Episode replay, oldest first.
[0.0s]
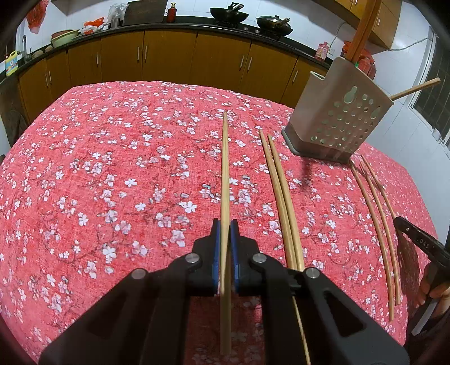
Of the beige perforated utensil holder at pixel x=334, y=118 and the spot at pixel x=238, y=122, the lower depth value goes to the beige perforated utensil holder at pixel x=334, y=118.
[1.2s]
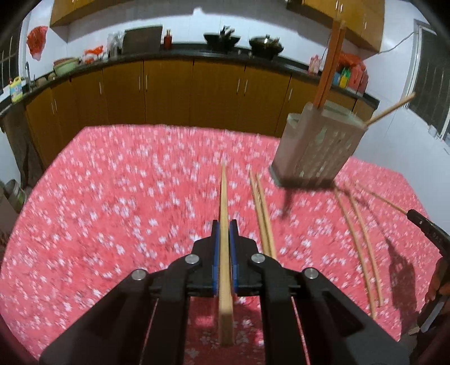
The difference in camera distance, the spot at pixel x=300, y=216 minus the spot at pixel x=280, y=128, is -122.1 cm.
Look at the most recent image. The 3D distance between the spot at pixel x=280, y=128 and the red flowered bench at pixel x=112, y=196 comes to 150.8 cm.
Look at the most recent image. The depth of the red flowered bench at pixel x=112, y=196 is 21.2 cm.
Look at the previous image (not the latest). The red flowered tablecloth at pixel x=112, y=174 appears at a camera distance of 13.6 cm.
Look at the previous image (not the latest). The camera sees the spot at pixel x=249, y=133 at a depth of 22.3 cm.
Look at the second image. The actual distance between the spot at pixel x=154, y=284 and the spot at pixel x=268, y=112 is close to 148.5 cm.
